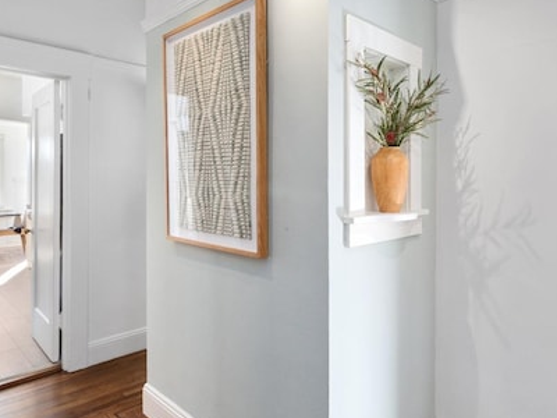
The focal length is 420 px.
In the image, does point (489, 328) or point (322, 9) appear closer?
point (322, 9)

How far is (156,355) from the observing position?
2.43 m

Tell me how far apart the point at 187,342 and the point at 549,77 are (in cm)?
201

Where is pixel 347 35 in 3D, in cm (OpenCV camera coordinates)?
(25, -61, 147)

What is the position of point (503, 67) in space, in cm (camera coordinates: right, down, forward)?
(95, -59, 166)

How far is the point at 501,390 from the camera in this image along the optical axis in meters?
1.69

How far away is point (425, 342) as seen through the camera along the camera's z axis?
6.14 ft

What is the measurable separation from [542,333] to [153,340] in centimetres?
197

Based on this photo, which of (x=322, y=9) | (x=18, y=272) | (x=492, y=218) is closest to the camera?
(x=322, y=9)

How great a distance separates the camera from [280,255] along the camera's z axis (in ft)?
5.33

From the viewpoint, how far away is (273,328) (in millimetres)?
1654

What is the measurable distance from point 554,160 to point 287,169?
3.43 ft

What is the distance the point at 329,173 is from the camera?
4.75 ft

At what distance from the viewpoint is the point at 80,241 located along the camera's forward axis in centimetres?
322

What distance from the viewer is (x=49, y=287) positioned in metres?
3.38

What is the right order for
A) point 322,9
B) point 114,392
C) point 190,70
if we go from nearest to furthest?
point 322,9 → point 190,70 → point 114,392

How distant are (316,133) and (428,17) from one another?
89 centimetres

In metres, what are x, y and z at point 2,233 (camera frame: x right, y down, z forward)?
(-4.89, 0.44, 8.30)

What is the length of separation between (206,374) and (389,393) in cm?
86

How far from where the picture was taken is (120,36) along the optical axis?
3361 mm

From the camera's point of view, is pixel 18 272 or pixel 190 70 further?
pixel 18 272

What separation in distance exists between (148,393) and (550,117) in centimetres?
246

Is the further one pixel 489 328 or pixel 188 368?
pixel 188 368
